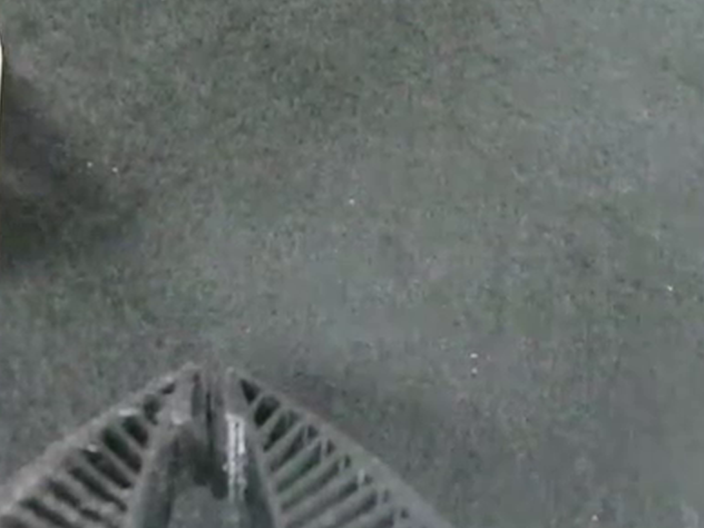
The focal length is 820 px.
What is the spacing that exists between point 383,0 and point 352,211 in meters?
0.059

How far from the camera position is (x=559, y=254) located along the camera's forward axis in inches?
8.21

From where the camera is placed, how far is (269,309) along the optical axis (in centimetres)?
17.9

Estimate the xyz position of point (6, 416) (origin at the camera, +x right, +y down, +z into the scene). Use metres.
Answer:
(-0.067, 0.030, 0.155)

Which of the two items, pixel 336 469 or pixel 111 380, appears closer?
pixel 336 469

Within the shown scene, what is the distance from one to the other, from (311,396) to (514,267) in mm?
62

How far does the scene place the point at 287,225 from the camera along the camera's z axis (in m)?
0.186

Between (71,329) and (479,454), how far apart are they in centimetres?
9.4

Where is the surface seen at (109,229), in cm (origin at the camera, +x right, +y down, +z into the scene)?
(-5.2, -0.7, 17.2)

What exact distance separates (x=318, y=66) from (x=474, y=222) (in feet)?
0.177

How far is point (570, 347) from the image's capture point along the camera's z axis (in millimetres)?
202

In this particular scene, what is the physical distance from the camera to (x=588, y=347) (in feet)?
0.669

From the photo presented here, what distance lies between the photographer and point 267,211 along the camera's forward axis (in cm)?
18.5

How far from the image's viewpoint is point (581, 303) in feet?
0.678

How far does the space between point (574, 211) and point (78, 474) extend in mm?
149

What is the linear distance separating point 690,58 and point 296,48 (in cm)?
11.7

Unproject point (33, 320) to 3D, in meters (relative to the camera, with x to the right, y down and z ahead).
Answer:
(-0.064, 0.011, 0.162)

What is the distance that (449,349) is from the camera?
19.1 cm

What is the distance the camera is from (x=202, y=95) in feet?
0.618

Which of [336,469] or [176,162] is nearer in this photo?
[336,469]
